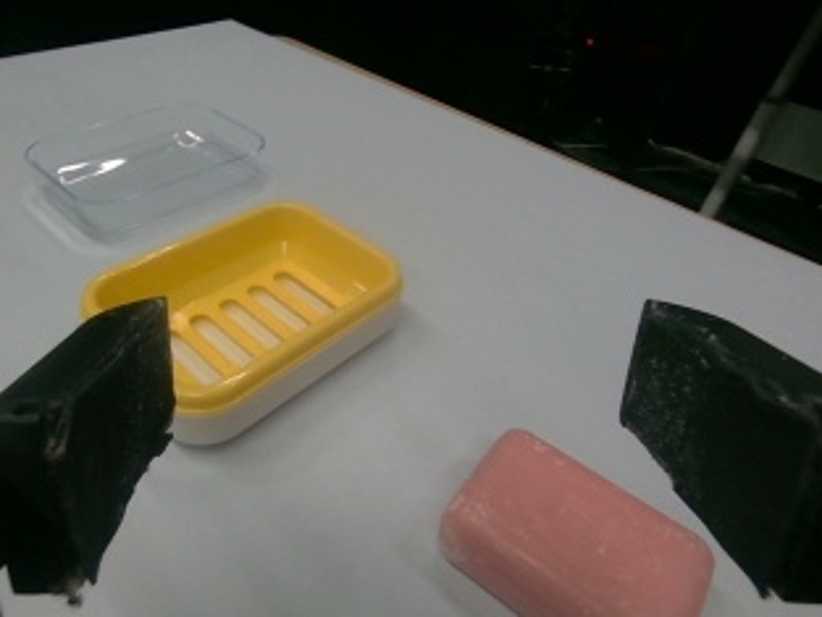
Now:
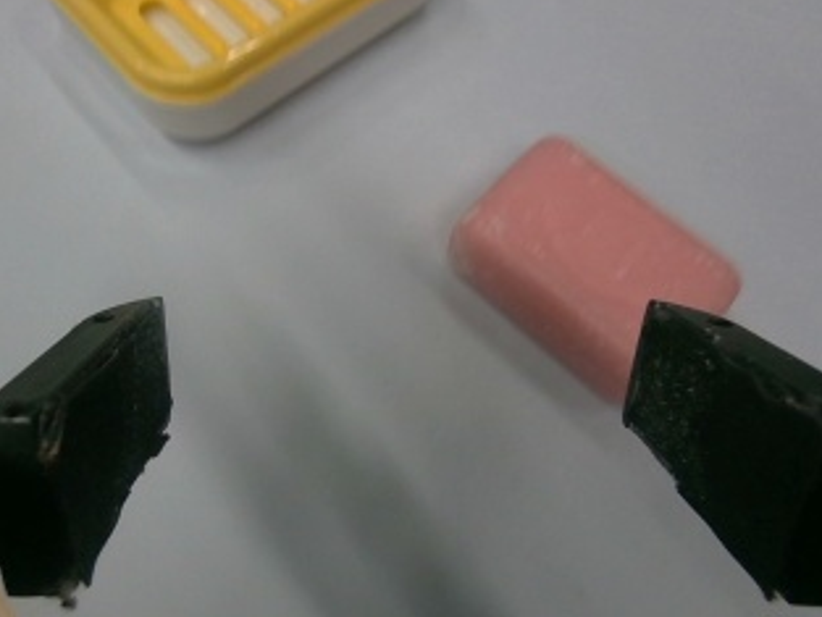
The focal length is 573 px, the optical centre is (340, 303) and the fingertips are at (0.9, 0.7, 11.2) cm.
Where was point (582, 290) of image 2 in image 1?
[571, 570]
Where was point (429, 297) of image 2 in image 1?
[425, 590]
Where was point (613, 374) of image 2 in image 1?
out of view
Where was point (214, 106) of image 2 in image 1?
[220, 415]
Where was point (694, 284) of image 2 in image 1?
[671, 558]
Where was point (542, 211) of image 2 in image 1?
[519, 495]
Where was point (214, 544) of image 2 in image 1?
out of view
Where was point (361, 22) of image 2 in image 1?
[344, 343]
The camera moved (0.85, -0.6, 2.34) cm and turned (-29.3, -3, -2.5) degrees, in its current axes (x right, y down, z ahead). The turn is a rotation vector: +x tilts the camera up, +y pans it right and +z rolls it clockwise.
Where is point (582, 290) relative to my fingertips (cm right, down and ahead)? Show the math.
In image 1: (571, 570)
Lens distortion: small, but there's too little parallax to triangulate reliably
Depth by eye ≈ 16.4 cm
Right of the camera = (x - centre x) × depth / focal length = (582 - 340) × 16.4 / 573 = 6.9 cm
Down from the camera = (y - centre y) × depth / focal length = (290 - 303) × 16.4 / 573 = -0.4 cm
From the fingertips = (right, down, depth) - fingertips = (6.9, -0.4, 16.4) - (0.9, 0.7, 11.2) = (6.0, -1.1, 5.2) cm
Between the fingers? no
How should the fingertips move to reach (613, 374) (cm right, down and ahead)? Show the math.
In image 1: out of view, so can't triangulate
Depth by eye ≈ 16.6 cm
Right of the camera = (x - centre x) × depth / focal length = (613 - 340) × 16.6 / 573 = 7.9 cm
Down from the camera = (y - centre y) × depth / focal length = (374 - 303) × 16.6 / 573 = 2.1 cm
From the fingertips = (right, down, depth) - fingertips = (7.9, 2.1, 16.6) - (0.9, 0.7, 11.2) = (7.0, 1.4, 5.4) cm
Between the fingers? no
